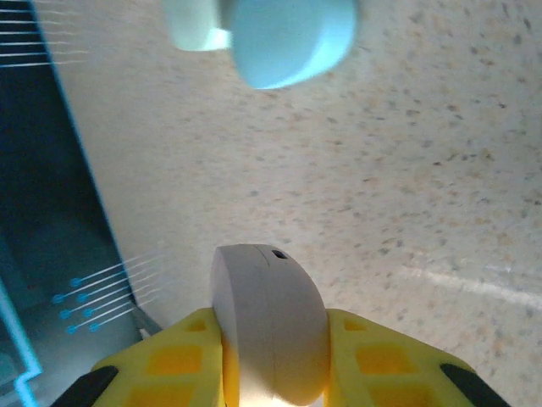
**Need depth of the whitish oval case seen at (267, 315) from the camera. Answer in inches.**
That's 3.0 in.

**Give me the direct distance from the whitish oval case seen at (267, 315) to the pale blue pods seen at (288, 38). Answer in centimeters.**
About 10.2 cm.

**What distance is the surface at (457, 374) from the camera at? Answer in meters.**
That's 0.059 m.

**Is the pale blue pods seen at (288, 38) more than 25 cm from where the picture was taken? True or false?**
False.

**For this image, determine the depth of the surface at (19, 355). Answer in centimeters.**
I'd say 64.1 cm.

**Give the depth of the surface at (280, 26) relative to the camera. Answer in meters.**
It's 0.126 m away.

